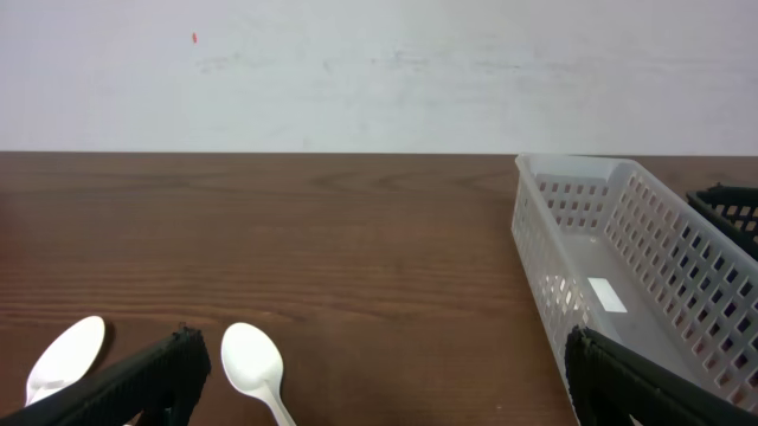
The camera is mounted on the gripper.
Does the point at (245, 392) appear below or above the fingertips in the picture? Below.
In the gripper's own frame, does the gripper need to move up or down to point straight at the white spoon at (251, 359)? Down.
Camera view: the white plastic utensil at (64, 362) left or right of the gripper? Left.
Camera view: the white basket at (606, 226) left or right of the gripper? Right.
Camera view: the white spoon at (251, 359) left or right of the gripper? Left.
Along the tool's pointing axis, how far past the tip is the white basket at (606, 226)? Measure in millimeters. Approx. 304 mm.
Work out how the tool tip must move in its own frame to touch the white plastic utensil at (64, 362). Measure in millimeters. Left: 223 mm, down: 140 mm, forward: 123 mm.
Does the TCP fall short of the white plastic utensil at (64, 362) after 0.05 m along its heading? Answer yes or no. Yes.
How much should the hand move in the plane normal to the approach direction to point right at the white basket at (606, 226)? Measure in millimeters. Right: 248 mm, down: 127 mm.
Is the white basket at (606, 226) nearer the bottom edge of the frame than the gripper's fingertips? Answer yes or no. No.
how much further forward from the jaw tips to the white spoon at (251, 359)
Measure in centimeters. Approx. 13.0 cm.
